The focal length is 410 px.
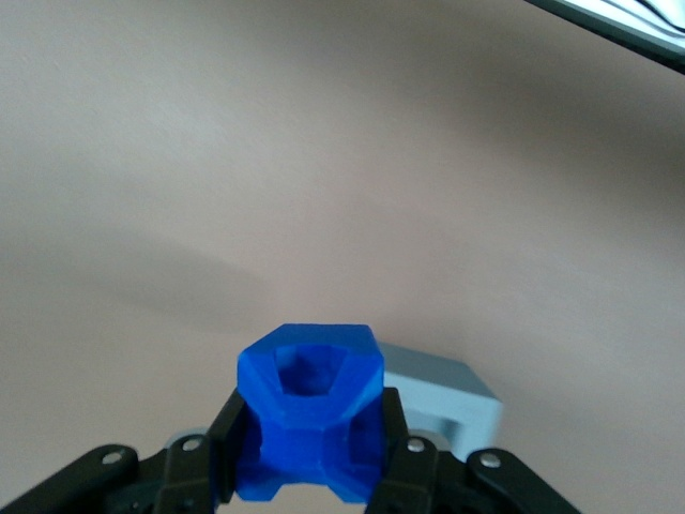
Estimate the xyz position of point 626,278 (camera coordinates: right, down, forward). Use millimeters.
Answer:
(233, 18, 341)

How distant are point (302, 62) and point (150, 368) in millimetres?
279

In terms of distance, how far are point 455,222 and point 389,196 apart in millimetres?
58

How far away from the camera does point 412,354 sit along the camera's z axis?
327mm

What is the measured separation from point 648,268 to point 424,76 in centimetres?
24.4

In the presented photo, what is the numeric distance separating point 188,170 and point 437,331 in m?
0.241

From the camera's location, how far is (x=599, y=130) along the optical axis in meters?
0.332

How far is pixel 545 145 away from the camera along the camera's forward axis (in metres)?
0.332

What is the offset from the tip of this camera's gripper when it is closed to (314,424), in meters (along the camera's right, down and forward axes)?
(0.000, -0.007, -0.040)

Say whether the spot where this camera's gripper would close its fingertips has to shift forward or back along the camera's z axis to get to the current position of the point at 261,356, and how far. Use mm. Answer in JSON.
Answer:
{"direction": "back", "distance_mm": 23}

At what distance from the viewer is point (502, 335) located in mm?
343

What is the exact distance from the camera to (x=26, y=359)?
1.110 feet

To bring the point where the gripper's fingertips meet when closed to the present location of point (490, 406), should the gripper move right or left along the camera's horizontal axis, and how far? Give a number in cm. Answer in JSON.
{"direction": "right", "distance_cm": 10.1}

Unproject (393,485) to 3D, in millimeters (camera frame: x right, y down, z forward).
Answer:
(10, 47, 85)

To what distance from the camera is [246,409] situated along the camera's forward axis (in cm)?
13.6

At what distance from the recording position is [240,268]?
1.103 feet

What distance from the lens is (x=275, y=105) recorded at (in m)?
0.327

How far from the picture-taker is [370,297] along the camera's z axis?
0.339 m

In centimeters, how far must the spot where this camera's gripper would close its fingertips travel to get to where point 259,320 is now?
19.5

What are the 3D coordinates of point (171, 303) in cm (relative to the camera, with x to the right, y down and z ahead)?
(-14.4, 3.8, 33.7)

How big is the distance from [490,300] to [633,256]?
0.124 m

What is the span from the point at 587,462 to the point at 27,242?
0.504 meters
